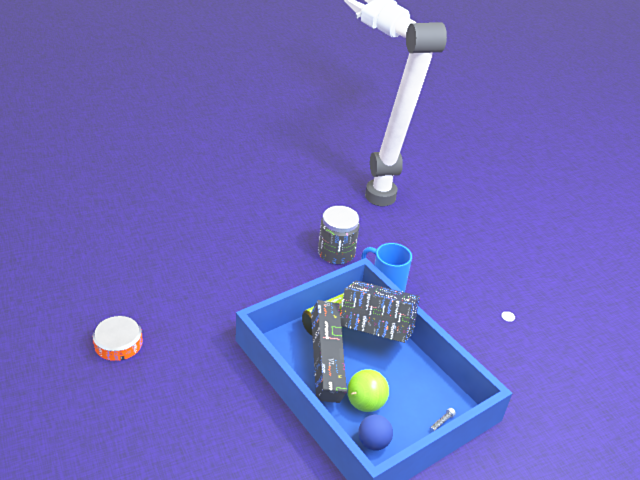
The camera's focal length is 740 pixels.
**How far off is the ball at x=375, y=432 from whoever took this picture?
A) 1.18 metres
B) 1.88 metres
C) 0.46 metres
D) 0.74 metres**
A) 1.18 metres

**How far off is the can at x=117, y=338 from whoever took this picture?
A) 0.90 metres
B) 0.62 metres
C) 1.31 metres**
C) 1.31 metres

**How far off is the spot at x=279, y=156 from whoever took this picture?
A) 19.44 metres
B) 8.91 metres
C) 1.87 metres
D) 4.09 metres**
C) 1.87 metres

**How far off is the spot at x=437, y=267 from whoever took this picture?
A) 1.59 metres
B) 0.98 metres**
A) 1.59 metres

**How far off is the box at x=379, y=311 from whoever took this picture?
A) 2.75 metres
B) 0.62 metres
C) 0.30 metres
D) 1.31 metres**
D) 1.31 metres

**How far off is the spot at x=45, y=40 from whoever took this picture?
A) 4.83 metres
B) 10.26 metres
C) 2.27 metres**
C) 2.27 metres

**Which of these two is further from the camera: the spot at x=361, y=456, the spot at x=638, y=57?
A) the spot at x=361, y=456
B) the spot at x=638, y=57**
B) the spot at x=638, y=57

